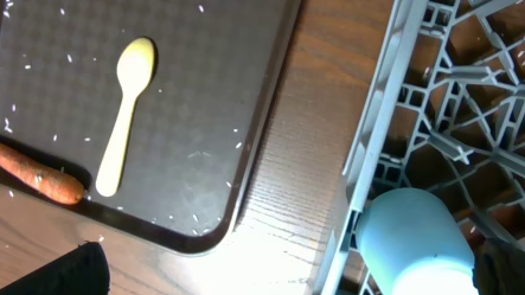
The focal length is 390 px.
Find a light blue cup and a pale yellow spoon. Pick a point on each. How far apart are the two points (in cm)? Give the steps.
Light blue cup: at (418, 257), depth ≈ 22.2 cm
Pale yellow spoon: at (136, 59), depth ≈ 35.6 cm
Difference in the image plane ≈ 25.7 cm
Depth difference = 35.6 - 22.2 = 13.4 cm
Straight-line distance = √(difference in the image plane² + depth difference²) = √(25.7² + 13.4²) = 29.0 cm
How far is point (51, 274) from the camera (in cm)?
7.5
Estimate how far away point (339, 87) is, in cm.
33.9
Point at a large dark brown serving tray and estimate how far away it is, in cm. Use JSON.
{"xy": [212, 0], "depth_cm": 34.4}
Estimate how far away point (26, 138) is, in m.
0.39
